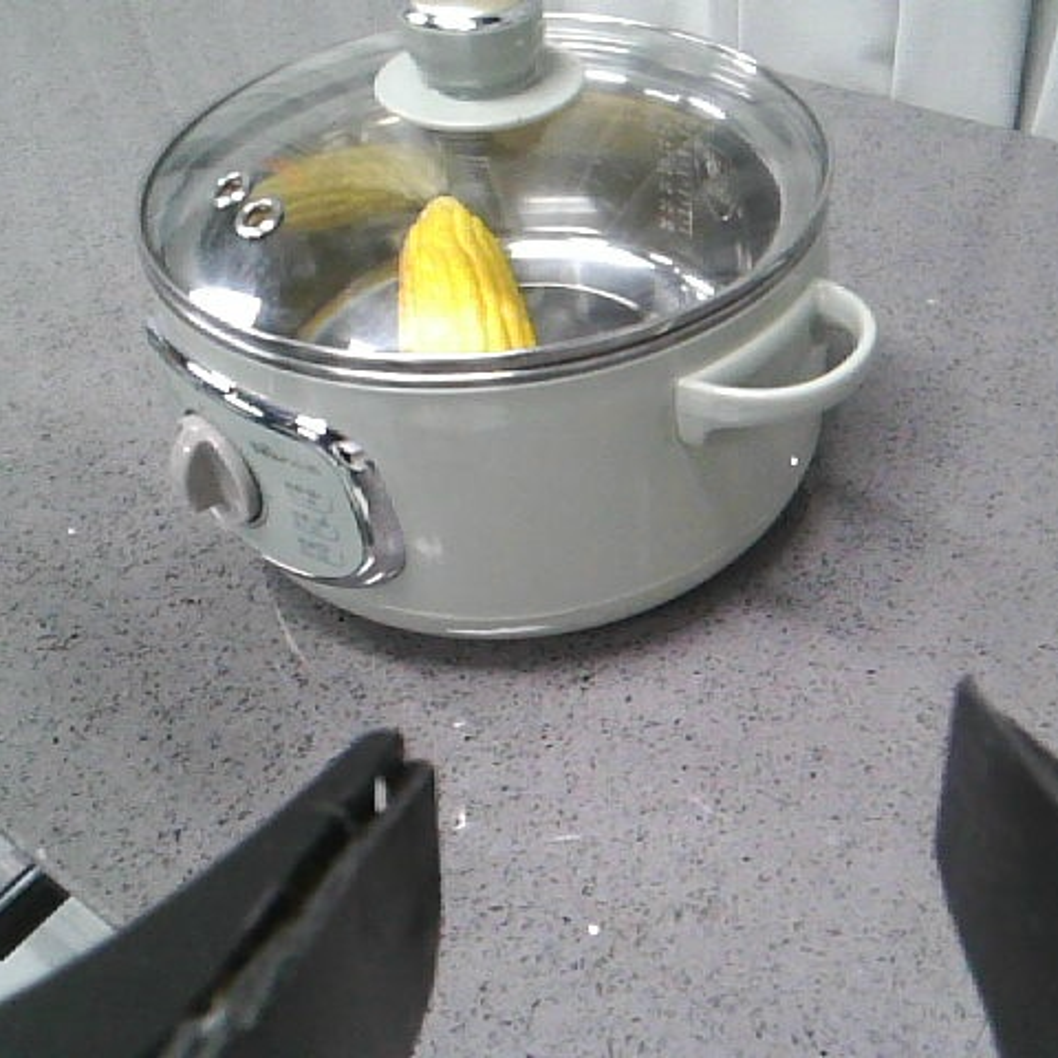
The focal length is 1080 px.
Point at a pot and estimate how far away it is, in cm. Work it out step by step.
Location: (552, 486)
Edge pixels: (163, 371), (824, 261)
Span in pixels = sqrt((824 - 163)**2 + (371 - 261)**2) = 670 px
True span ~ 21.5 cm
Distance from the camera = focal length * true span / span in pixels = 1080 * 21.5 / 670 = 34.7 cm
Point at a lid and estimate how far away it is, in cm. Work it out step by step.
Location: (311, 199)
Edge pixels: (141, 200), (826, 183)
Span in pixels = sqrt((826 - 141)**2 + (200 - 183)**2) = 685 px
True span ~ 23.2 cm
Distance from the camera = focal length * true span / span in pixels = 1080 * 23.2 / 685 = 36.6 cm
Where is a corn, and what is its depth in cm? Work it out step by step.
Location: (459, 296)
Edge pixels: (400, 275), (512, 275)
Span in pixels = 512 - 400 = 112 px
True span ~ 4.3 cm
Distance from the camera = focal length * true span / span in pixels = 1080 * 4.3 / 112 = 41.5 cm
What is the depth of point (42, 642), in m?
0.414
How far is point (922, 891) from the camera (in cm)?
33.6
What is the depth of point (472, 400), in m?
0.305
